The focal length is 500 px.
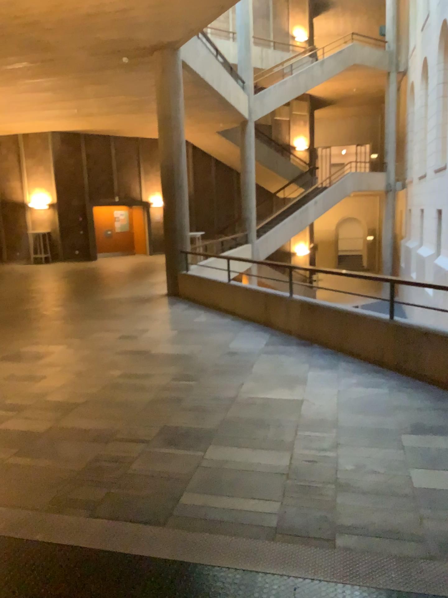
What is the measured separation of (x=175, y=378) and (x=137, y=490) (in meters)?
1.99

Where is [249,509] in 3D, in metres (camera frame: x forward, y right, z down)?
(2.81, 0.15, 1.22)

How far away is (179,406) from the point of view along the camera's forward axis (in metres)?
4.33

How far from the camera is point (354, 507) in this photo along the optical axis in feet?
9.19

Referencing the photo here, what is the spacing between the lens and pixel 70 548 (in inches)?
98.0

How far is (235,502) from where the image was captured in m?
2.88

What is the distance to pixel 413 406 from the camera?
417cm

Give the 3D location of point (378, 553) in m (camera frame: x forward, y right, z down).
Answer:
(2.41, 0.75, 1.26)

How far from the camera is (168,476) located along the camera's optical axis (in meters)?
3.18

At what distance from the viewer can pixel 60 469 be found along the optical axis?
3.30m

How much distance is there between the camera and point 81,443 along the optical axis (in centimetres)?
366

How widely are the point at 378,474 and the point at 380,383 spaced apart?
1687mm

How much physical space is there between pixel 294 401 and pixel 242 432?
74 cm

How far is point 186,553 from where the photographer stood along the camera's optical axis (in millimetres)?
2426

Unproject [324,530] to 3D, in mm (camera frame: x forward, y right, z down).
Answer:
(2604, 527, 1236)

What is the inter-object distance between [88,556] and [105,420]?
1.66 metres
